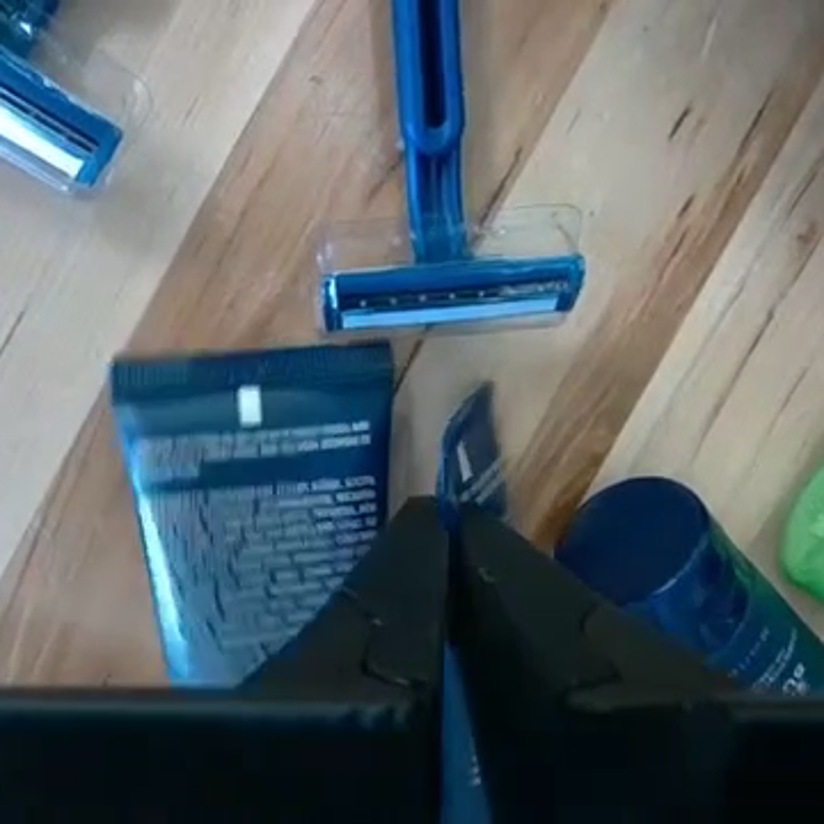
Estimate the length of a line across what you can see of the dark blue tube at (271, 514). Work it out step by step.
Real size ≈ 3.9 cm
Edge pixels: (137, 524), (386, 506)
Size in pixels = √((386 - 137)² + (524 - 506)²) = 250 px
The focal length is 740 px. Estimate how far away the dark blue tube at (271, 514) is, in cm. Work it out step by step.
Distance from the camera = focal length · real size / size in pixels = 740 · 3.9 / 250 = 11.5 cm
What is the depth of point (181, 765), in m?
0.035
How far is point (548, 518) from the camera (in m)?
0.142
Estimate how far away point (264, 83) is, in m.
0.115
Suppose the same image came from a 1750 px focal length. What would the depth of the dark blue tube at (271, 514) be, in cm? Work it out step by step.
Distance from the camera = focal length · real size / size in pixels = 1750 · 3.9 / 250 = 27.3 cm
